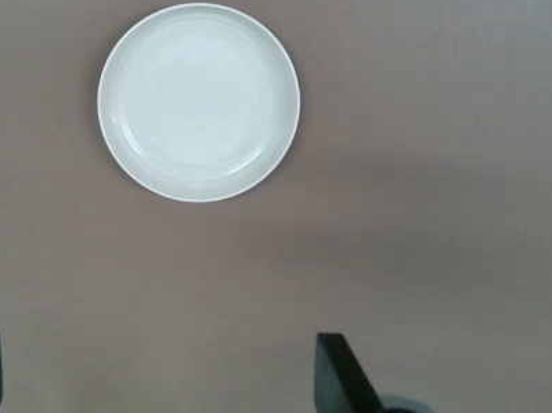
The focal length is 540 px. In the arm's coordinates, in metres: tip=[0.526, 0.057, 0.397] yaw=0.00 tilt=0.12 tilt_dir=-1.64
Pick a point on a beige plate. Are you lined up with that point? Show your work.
Beige plate: pixel (197, 102)
Where the gripper would land: (186, 117)
Error right in the picture ≈ 0.011 m
Error up in the picture ≈ 0.016 m
Picture right, in the arm's axes = (cos(yaw), sin(yaw)) = (cos(0.00), sin(0.00)) = (1.000, 0.000)
Picture up, in the arm's axes = (-sin(yaw), cos(yaw)) = (0.000, 1.000)
Move = error right × picture right + error up × picture up = 0.011 × (1.000, 0.000) + 0.016 × (0.000, 1.000) = (0.011, 0.016) m
Target = tip + move = (0.526, 0.057) + (0.011, 0.016) = (0.537, 0.073) m
Length of the move = √(0.011² + 0.016²) = 0.019 m
Lined up (within 0.02 m)? 0.019 < 0.02, so yes
